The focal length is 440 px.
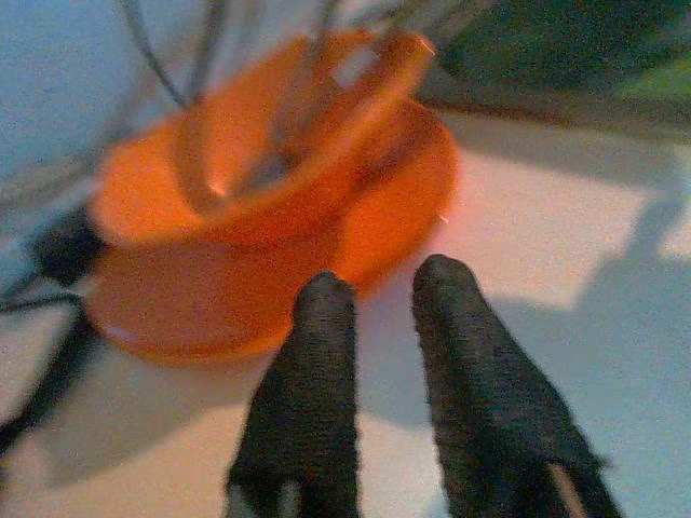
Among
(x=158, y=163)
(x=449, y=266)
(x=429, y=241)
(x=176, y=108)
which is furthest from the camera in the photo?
(x=176, y=108)

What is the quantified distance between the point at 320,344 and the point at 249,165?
22.9 centimetres

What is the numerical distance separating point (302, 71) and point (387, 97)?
0.410 ft

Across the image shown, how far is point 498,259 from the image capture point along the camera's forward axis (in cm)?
18.3

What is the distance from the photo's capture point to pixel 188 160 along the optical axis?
0.28m

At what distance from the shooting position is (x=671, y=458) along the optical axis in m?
0.12

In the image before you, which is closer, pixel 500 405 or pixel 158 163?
pixel 500 405

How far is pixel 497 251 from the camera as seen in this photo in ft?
0.61

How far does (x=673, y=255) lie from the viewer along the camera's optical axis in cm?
15.5

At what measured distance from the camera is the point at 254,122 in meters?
0.29

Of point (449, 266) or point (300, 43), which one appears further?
point (300, 43)

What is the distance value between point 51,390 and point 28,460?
0.03 metres

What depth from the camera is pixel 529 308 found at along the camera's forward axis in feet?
0.53

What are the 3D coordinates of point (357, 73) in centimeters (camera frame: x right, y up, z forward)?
(0.4, 9.9, 23.4)

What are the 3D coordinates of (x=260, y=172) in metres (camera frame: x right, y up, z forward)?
(-0.054, 0.053, 0.267)

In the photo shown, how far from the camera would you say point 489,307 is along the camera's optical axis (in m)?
0.08

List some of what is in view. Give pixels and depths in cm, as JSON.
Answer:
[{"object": "orange plate", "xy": [400, 206], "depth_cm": 22.2}]

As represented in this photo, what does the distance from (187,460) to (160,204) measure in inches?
5.58
